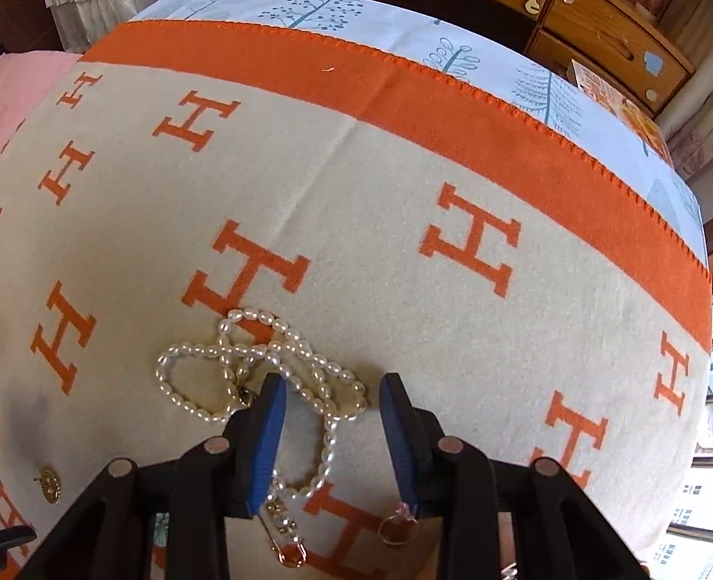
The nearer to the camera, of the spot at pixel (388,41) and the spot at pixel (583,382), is the spot at pixel (583,382).
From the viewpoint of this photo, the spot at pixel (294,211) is 14.7 cm away.
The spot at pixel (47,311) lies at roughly 12.3 cm from the camera.
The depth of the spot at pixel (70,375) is 11.5 cm.
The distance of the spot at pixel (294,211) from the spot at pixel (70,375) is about 14.2 cm.
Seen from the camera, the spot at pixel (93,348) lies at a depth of 12.1 cm.
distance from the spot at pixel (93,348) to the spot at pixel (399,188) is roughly 17.0 cm
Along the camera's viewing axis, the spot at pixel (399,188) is 15.4 cm out.
